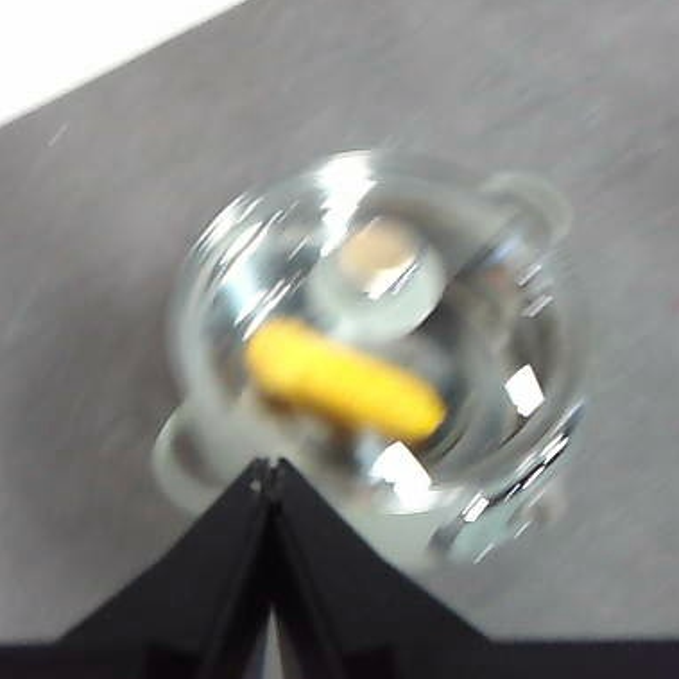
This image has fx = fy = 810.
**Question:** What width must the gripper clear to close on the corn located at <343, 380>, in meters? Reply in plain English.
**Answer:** The corn located at <343, 380> is approximately 0.051 meters in width.

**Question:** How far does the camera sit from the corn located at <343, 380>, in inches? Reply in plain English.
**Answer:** Looking through the camera, the corn located at <343, 380> is about 20.4 inches away.

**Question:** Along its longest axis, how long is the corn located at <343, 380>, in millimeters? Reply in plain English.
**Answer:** The longest visible dimension of the corn located at <343, 380> is 135 millimeters.

